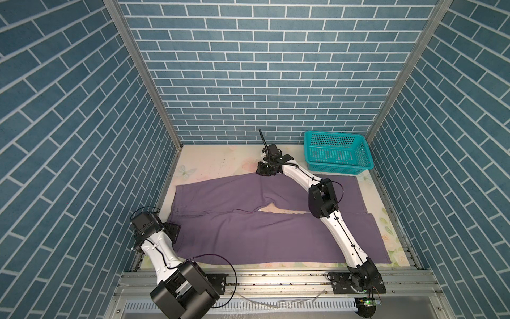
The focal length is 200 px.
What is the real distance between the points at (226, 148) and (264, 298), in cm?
81.1
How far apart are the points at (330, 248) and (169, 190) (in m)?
0.84
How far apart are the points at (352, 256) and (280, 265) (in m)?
0.29
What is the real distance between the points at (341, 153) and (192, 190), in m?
0.89
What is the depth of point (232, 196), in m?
0.98
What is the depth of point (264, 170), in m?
0.99
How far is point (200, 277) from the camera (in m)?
0.43
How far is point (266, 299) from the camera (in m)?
0.72
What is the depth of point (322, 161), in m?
1.16
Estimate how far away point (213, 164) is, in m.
1.13
